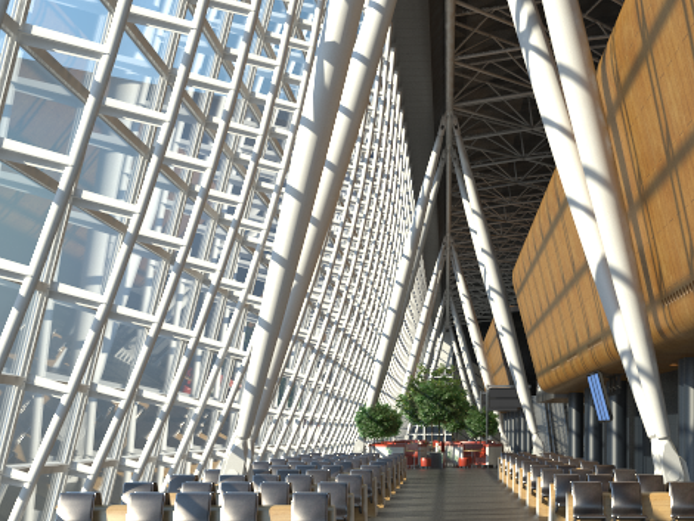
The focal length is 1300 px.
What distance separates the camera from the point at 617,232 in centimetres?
2172

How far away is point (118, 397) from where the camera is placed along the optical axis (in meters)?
18.0

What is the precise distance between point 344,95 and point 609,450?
1634 centimetres

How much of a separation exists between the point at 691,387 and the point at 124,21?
1585cm

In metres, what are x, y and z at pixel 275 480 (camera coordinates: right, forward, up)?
(-1.16, 20.86, -3.55)

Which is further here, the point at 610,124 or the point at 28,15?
the point at 610,124

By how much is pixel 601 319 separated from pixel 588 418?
49.1 feet

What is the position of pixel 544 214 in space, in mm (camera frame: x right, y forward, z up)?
(5322, 35299, 1216)

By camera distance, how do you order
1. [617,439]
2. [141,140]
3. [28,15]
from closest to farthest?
[28,15] < [141,140] < [617,439]

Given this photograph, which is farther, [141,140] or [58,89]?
[141,140]

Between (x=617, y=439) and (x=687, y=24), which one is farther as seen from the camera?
(x=617, y=439)

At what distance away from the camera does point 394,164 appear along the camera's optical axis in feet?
159

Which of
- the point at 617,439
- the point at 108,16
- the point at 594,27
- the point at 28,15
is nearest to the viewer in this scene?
the point at 28,15

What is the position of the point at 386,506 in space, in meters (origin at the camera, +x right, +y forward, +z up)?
(0.80, 26.57, -5.09)

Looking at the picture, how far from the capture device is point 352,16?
21.8 meters

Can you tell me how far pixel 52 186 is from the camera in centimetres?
1486

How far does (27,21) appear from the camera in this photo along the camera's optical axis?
13373mm

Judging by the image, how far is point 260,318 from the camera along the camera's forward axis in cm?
2241

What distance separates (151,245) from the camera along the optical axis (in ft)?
64.3

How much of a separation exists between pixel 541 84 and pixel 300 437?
1960 cm

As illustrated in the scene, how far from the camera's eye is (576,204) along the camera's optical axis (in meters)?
24.5

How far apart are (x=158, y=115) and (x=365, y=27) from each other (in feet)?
36.1

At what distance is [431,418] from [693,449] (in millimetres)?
29541
